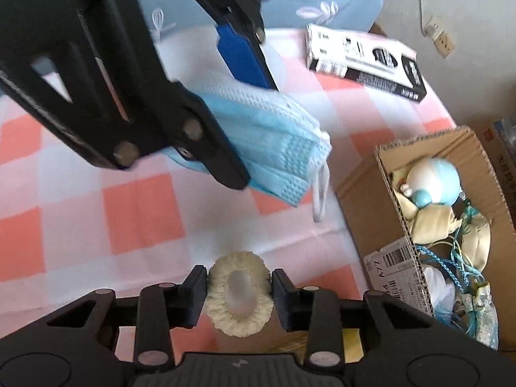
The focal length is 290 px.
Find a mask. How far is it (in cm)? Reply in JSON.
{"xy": [281, 144], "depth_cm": 11.1}
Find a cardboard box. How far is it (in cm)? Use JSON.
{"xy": [370, 205], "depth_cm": 18.4}
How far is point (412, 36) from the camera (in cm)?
97.4
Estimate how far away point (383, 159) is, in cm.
18.3
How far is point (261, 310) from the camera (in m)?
0.145
